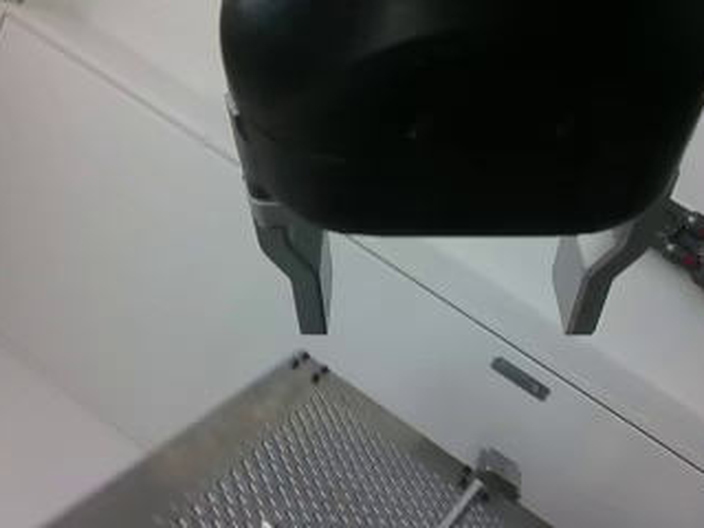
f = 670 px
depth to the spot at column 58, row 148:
1.4 meters
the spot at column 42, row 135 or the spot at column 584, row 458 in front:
The spot at column 584, row 458
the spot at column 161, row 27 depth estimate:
1.6 meters
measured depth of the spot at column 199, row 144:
1.3 meters
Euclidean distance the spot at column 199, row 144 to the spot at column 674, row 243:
0.9 meters
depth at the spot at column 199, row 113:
1.4 meters
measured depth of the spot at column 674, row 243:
1.3 meters
